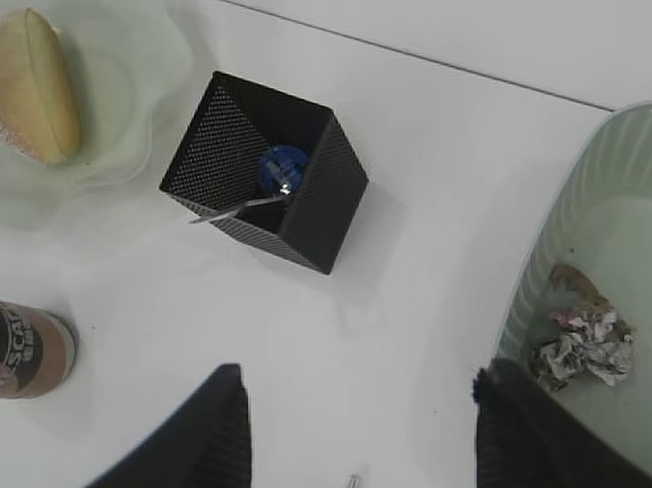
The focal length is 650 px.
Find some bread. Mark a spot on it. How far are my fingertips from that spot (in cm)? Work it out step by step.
Where the fingertips would meet: at (359, 379), depth ~ 12.1 cm
Bread: at (21, 96), depth ~ 43.7 cm
Forward = object depth - fingertip depth = 43.7 - 12.1 = 31.6 cm
Right of the fingertips ~ -22.9 cm
Down from the fingertips ~ -12.4 cm
Total distance = sqrt(forward**2 + right**2 + down**2) = sqrt(31.6**2 + (-22.9)**2 + (-12.4)**2) = 40.9 cm
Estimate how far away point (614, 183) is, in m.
0.387
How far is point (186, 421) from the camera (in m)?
0.094
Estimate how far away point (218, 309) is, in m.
0.432
